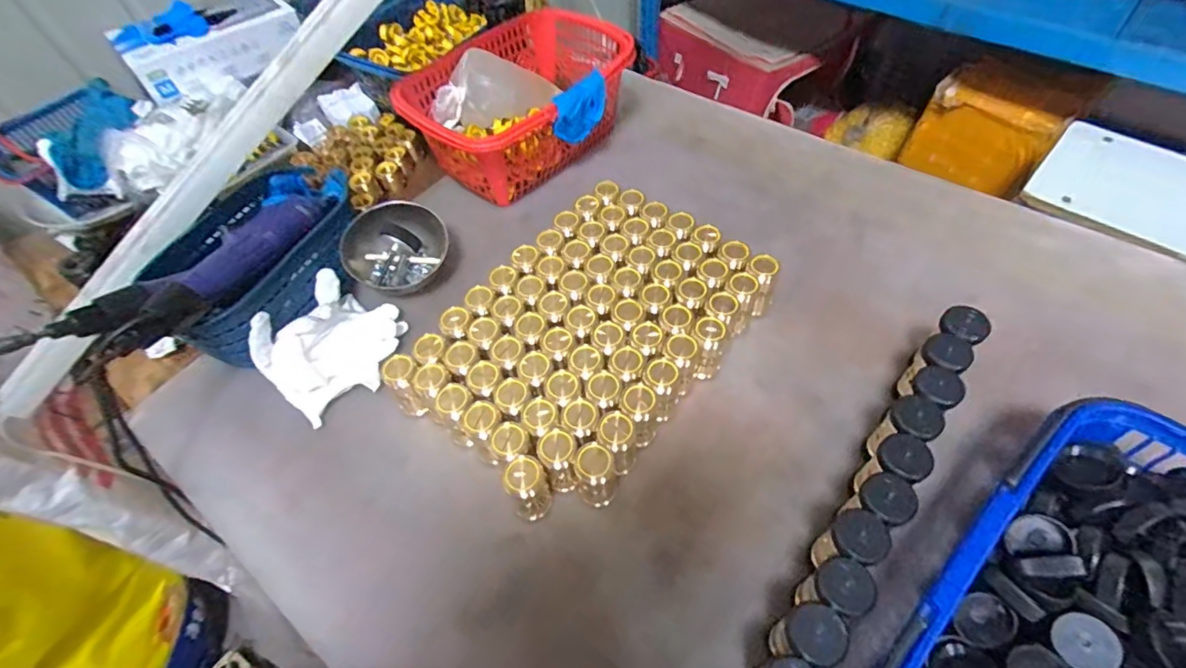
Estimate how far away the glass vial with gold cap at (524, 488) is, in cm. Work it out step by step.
Endpoints: (513, 458), (544, 516)
Actual span ≈ 5.3 cm
Span in pixels = sqrt((544 - 513)^2 + (516 - 458)^2) = 66 px
Focal length ≈ 530 px
Distance = focal length * actual span / span in pixels = 530 * 5.3 / 66 = 42.6 cm
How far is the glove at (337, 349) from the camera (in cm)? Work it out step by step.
Endpoints: (275, 388), (396, 305)
Actual span ≈ 14.5 cm
Span in pixels = sqrt((396 - 275)^2 + (388 - 305)^2) = 147 px
Distance = focal length * actual span / span in pixels = 530 * 14.5 / 147 = 52.3 cm
